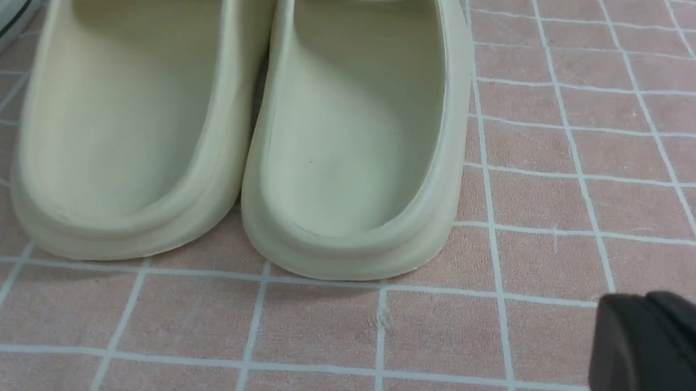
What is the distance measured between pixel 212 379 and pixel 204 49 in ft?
0.62

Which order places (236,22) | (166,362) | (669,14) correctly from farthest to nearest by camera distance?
1. (669,14)
2. (236,22)
3. (166,362)

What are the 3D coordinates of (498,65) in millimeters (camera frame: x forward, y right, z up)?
(401, 93, 81)

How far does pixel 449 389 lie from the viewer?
244 mm

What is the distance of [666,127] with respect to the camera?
0.36 meters

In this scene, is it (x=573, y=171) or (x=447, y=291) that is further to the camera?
(x=573, y=171)

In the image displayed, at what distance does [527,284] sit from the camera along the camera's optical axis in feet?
0.92

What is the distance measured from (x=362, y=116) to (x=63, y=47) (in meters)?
0.15

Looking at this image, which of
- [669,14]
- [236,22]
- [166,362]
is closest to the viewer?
[166,362]

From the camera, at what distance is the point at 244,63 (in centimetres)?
33.1

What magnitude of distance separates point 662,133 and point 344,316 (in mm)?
217

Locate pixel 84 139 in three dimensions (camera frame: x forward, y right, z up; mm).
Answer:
(307, -120, 26)

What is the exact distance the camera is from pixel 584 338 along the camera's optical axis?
261mm

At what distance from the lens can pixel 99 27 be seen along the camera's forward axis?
35.5 cm

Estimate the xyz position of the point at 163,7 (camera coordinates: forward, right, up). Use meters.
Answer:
(0.382, -0.106, 0.108)

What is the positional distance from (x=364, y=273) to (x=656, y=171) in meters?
0.17

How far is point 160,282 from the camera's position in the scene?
0.27 meters

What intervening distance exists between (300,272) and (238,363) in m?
0.04

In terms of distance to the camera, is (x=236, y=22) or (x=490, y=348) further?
(x=236, y=22)

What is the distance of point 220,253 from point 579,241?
16.3 centimetres

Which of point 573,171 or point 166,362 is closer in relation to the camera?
point 166,362

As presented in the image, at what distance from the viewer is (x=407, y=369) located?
0.816 ft

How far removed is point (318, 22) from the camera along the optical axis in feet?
1.23
